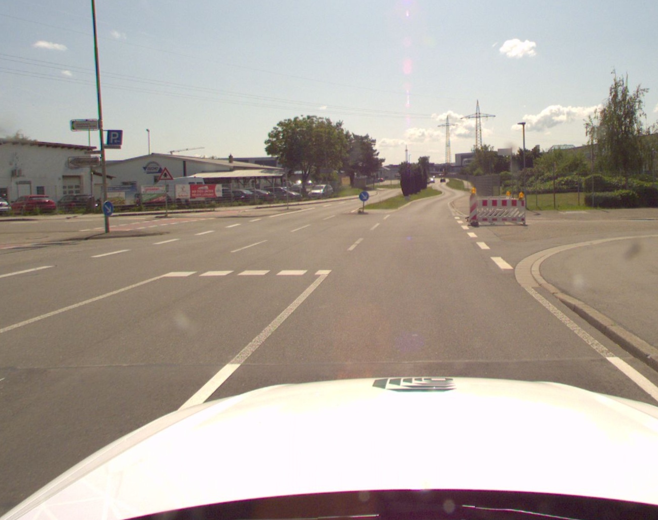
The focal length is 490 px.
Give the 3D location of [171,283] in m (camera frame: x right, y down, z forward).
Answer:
(-2.54, 0.33, 8.94)

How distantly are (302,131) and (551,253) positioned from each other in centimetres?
5956

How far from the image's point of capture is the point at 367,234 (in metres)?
16.2

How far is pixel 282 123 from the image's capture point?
222ft

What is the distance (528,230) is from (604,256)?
6620 millimetres

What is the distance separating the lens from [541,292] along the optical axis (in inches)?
277

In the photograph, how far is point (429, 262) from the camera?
10.2m

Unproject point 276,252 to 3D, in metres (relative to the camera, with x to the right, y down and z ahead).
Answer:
(-1.18, -0.22, 12.53)

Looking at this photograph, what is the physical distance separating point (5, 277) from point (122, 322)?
5.64 metres

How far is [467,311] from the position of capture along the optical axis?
6119 millimetres

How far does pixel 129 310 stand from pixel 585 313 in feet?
18.8

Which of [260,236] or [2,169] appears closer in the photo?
[260,236]

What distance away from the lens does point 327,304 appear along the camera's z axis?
22.6ft

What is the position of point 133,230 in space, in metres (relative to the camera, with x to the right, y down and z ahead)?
(-7.80, -1.33, 21.83)

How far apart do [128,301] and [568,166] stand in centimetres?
4313

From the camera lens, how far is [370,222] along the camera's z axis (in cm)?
2156

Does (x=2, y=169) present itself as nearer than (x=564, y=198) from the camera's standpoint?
No

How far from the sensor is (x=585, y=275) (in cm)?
775

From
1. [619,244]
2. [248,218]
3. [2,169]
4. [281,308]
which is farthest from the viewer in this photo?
[2,169]

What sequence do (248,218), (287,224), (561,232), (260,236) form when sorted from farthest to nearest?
(248,218)
(287,224)
(260,236)
(561,232)

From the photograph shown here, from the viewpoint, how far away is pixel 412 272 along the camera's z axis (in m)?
9.02

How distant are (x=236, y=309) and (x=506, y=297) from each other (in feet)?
11.9

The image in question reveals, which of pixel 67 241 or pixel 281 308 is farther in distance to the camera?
pixel 67 241
